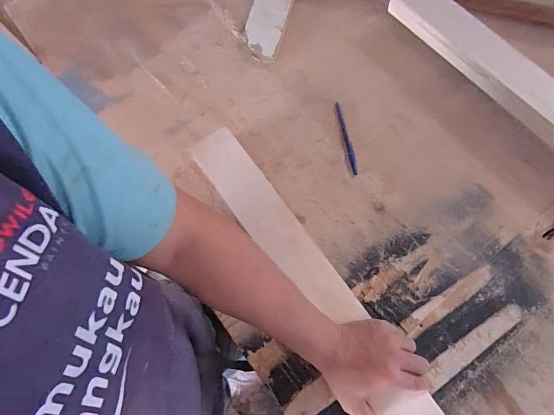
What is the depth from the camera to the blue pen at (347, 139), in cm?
65.3
